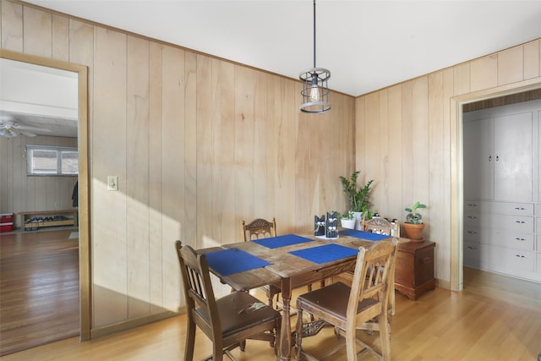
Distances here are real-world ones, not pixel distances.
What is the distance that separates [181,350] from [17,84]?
13.0 ft

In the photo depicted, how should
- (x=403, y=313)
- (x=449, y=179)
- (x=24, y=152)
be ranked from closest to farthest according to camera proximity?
(x=403, y=313), (x=449, y=179), (x=24, y=152)

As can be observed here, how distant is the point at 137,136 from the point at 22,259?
3.74m

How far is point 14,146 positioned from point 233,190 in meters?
7.23

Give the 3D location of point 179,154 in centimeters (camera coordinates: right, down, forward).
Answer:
(-89, -26, 249)

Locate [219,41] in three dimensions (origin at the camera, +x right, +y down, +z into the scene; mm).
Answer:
(-482, -1307, 2400)

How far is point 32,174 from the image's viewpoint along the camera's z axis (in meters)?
6.70

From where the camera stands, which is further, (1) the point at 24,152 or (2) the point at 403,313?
(1) the point at 24,152

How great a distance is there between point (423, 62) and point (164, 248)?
3.40m

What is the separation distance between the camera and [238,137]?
2848 mm

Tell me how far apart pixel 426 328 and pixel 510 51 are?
2.80 metres

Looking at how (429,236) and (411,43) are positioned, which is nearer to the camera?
(411,43)

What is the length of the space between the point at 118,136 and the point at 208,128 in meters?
0.82

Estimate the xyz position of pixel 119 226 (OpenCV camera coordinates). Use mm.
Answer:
(-1308, 403, 2207)

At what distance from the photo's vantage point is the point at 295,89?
10.9ft

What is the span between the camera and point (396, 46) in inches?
99.3

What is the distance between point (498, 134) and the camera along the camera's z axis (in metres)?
3.51

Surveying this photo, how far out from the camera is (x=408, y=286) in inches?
109

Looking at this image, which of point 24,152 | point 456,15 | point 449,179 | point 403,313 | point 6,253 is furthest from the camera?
point 24,152

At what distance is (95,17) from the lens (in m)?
2.04

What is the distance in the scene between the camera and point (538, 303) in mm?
2604

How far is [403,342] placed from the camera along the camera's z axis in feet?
6.57

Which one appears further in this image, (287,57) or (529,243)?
(529,243)
